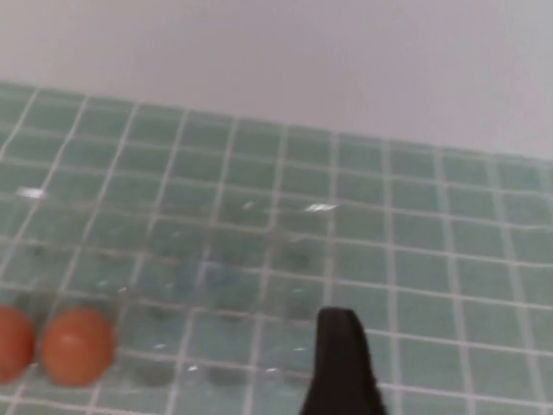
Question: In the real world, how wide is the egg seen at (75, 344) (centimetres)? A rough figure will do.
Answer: around 4 cm

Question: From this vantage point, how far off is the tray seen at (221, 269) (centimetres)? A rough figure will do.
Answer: around 43 cm

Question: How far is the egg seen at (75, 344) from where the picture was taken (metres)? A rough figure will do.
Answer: around 0.35 m

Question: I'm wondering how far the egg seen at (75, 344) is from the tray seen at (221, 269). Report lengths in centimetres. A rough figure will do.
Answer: around 12 cm

